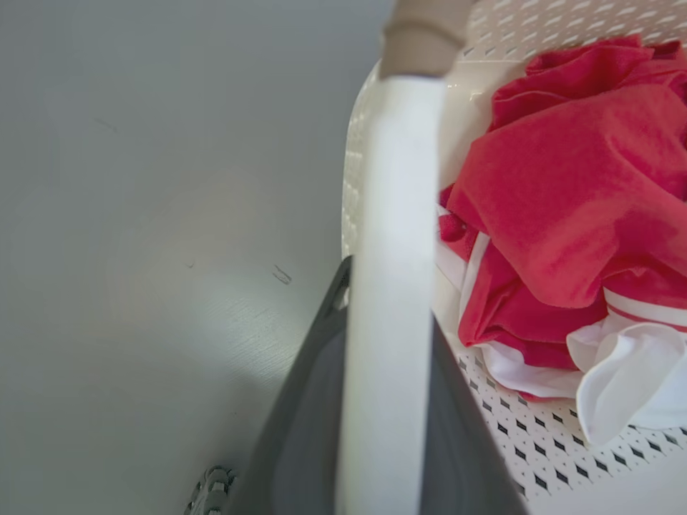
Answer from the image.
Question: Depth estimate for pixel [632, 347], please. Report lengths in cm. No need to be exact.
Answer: It's roughly 16cm from the lens.

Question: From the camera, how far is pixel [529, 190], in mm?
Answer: Pixel [529, 190] sits about 149mm away.

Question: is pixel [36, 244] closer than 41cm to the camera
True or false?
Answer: True

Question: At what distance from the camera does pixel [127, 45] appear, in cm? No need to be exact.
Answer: Around 27cm.

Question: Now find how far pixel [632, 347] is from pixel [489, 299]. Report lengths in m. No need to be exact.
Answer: About 0.07m apart.

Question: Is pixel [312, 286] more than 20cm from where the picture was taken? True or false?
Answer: True

